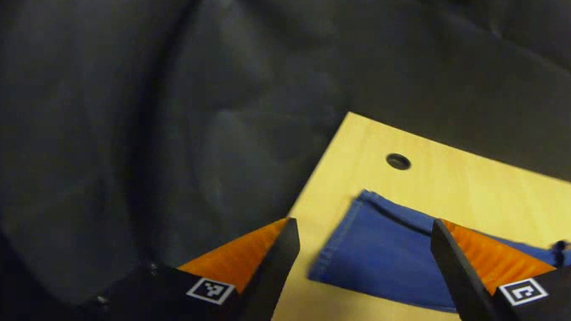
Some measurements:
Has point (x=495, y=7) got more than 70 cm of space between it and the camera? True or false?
false
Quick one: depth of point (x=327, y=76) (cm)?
~59.3 cm
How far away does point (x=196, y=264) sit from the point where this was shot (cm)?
~11.3 cm
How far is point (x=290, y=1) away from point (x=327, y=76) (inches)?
~8.5 in
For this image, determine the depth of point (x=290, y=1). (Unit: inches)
~18.5 in
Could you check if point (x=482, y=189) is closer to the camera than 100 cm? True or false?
true
